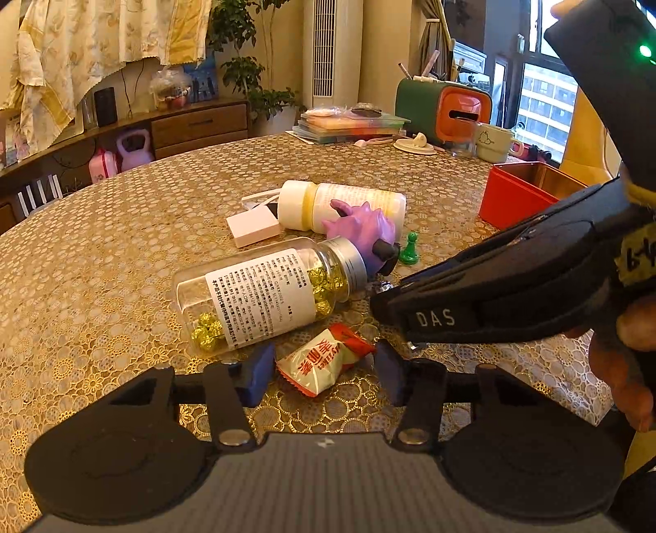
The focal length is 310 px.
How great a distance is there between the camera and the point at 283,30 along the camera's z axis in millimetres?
1375

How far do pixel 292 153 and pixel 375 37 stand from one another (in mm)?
1582

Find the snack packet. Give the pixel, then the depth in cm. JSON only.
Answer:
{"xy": [324, 363], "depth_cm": 15.0}

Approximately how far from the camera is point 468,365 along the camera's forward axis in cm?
16.5

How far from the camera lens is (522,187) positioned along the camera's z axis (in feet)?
0.859

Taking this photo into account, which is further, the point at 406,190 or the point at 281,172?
the point at 281,172

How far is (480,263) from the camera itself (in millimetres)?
95

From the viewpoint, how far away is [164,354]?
16.6 centimetres

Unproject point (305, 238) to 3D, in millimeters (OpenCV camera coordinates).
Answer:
(-11, -21, 186)

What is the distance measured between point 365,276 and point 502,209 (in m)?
0.218

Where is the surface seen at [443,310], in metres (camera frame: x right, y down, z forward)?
(0.039, 0.012, 0.094)

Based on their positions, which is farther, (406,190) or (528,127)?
(528,127)

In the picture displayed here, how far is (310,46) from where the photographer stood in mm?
1408

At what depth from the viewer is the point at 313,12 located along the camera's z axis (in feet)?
4.123

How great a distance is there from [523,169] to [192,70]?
5.739 feet

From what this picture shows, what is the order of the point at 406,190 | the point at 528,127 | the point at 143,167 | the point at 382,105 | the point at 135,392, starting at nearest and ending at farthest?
the point at 135,392 < the point at 406,190 < the point at 143,167 < the point at 382,105 < the point at 528,127

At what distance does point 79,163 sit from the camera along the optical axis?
118.8 cm

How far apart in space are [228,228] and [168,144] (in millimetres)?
1323
